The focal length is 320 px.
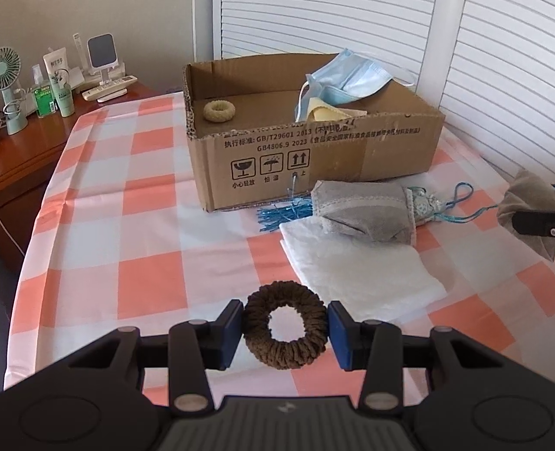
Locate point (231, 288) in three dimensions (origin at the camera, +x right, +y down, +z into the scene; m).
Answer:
(-0.034, 0.046, 0.236)

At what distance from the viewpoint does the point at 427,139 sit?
0.993 feet

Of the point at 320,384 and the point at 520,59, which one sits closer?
the point at 320,384

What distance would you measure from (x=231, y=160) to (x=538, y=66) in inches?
18.19

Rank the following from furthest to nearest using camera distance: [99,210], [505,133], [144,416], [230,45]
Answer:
[230,45] → [505,133] → [99,210] → [144,416]

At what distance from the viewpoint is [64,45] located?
2.194 feet

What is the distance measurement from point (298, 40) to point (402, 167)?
56.4cm

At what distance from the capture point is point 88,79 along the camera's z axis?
68.6 centimetres

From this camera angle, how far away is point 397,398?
60 millimetres

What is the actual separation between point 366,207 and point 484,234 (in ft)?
0.449

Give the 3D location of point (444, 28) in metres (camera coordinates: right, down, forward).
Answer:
(0.270, -0.324, 0.406)

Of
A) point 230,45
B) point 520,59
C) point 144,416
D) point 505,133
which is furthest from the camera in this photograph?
point 230,45

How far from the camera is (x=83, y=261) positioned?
24.3cm

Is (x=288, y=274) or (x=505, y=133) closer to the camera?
(x=288, y=274)

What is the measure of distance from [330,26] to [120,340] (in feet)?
2.428

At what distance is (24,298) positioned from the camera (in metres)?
0.212

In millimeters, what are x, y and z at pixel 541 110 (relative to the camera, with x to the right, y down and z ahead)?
(397, -178, 345)

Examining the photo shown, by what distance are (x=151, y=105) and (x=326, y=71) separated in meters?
0.273

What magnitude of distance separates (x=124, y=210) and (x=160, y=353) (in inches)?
9.23

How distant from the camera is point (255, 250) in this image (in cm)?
26.3

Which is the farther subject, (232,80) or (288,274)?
(232,80)

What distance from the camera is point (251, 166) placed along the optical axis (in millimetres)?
266

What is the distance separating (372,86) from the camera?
38.1cm
